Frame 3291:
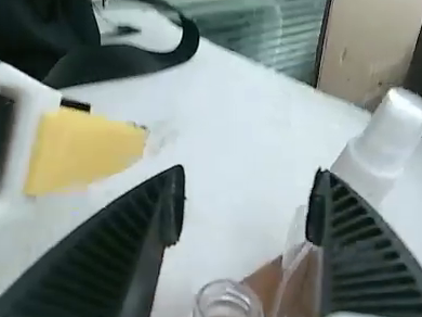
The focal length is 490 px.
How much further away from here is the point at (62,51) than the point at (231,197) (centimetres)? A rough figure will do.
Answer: 13
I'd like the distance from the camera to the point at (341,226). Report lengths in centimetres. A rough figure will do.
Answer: 11
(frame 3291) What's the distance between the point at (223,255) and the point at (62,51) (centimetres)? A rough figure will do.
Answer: 31
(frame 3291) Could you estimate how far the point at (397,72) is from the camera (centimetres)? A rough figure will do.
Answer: 139
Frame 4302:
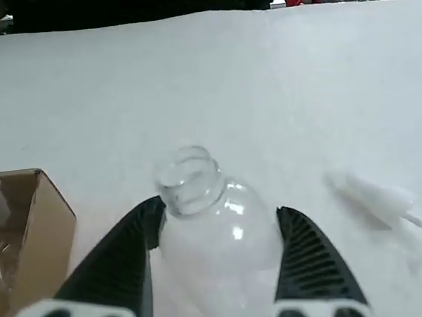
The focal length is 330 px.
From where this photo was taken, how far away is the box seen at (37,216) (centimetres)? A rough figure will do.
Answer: 18
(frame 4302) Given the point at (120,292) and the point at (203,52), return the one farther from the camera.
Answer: point at (203,52)
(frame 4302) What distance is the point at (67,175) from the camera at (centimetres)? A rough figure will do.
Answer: 27
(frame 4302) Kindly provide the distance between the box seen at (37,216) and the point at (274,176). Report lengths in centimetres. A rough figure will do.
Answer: 16
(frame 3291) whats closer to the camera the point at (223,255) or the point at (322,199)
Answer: point at (322,199)
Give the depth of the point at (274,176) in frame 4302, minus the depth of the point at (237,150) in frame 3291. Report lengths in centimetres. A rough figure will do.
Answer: -19
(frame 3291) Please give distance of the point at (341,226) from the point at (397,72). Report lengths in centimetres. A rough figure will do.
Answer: 141
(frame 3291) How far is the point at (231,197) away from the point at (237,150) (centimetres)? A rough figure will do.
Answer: 7
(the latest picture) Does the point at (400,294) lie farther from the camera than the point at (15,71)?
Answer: No.
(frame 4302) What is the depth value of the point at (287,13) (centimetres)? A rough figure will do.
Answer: 42
